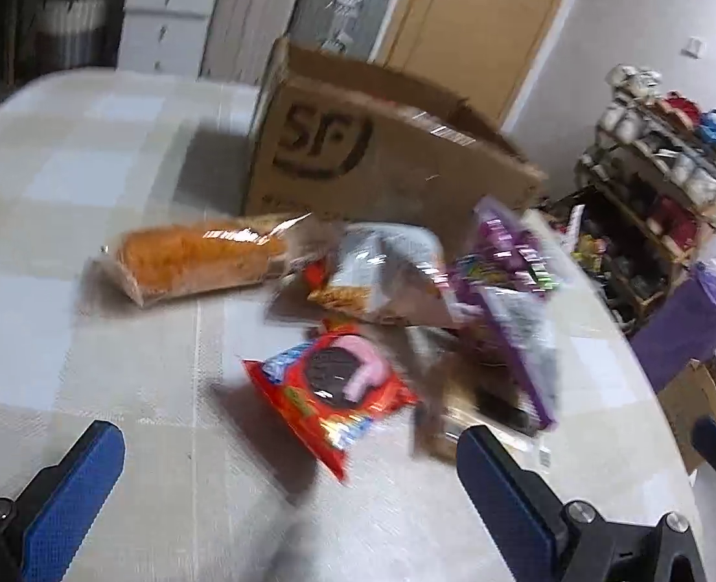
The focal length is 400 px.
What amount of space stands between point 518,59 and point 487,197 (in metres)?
3.264

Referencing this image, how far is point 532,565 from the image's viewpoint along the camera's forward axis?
0.207 feet

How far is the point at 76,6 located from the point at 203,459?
210.2cm

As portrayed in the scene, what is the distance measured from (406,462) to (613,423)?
22.5 cm

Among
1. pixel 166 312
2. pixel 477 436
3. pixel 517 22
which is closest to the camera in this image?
pixel 477 436

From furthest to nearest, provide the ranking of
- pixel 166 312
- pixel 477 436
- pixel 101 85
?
pixel 101 85
pixel 166 312
pixel 477 436

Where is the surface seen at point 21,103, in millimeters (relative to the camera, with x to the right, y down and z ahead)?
(-374, -229, 294)

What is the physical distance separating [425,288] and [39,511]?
20.7cm

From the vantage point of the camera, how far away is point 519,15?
7.805 ft

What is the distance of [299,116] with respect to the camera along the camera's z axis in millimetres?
245

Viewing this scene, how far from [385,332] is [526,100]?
349.7cm

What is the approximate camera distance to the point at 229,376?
17.6cm

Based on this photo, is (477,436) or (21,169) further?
(21,169)

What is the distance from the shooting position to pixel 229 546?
0.398ft

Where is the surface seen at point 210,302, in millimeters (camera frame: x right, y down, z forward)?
(-79, 6, 202)

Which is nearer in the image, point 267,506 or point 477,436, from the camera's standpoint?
point 477,436

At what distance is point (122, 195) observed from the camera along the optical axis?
0.788 feet

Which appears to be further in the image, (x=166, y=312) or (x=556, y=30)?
(x=556, y=30)

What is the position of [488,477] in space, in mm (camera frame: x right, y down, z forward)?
(35, 47, 91)

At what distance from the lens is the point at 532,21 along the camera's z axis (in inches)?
95.45

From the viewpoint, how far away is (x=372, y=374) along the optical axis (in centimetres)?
18.2

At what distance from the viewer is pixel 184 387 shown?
0.531 ft

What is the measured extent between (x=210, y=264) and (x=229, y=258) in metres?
0.012
